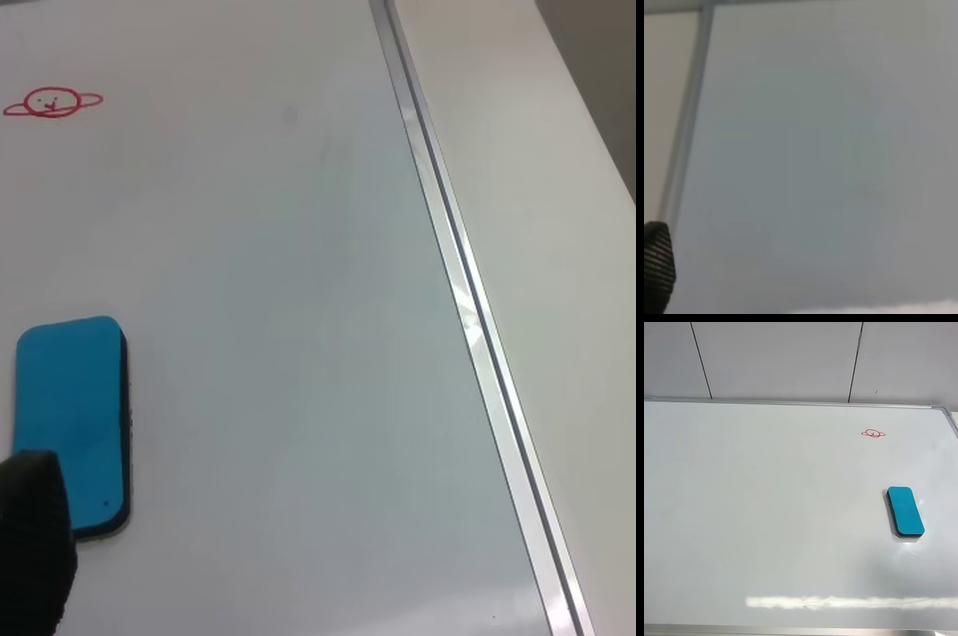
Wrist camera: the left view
Aligning the TCP with the eraser located at (75,424) requires a shift to the left.
